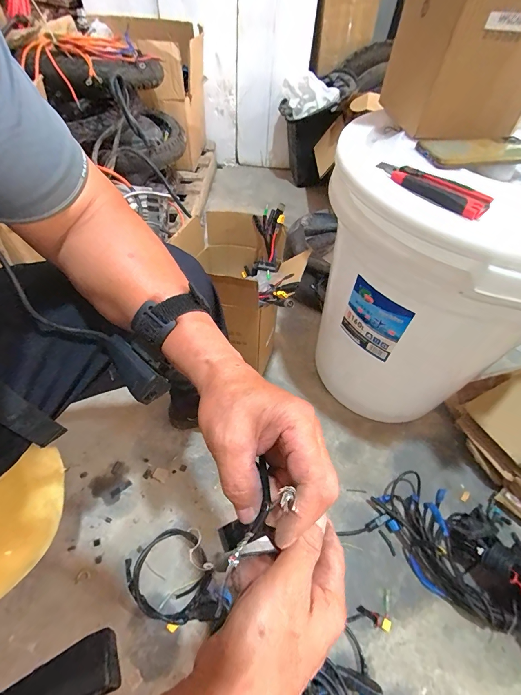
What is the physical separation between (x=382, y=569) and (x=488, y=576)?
17.5cm

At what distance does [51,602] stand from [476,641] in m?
0.73

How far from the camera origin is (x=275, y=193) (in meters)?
1.47

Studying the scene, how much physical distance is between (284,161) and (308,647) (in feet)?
5.37

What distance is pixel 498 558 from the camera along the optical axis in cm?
55.8

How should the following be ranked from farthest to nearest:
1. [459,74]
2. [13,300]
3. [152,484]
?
[152,484], [459,74], [13,300]

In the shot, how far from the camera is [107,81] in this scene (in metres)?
0.77

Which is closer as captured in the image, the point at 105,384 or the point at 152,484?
the point at 105,384

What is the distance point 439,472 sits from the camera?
0.71 m

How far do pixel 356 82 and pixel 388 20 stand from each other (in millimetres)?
638

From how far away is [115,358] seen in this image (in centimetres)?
30.6

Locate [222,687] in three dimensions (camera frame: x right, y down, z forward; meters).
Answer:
(-0.020, 0.176, 0.169)

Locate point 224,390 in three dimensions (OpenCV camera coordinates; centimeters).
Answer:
(-2.6, 3.1, 23.4)

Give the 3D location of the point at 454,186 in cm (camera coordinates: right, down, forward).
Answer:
(23.3, -19.4, 39.2)

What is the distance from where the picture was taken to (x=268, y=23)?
116.0 cm

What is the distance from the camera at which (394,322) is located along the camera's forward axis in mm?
527

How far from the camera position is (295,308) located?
100.3cm

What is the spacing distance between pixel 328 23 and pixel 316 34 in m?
0.06

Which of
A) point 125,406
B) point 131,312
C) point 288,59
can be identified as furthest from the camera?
point 288,59

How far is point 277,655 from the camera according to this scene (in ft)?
0.58

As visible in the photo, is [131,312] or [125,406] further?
[125,406]

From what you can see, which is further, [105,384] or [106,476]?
[106,476]

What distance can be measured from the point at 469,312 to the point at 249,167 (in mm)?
1426
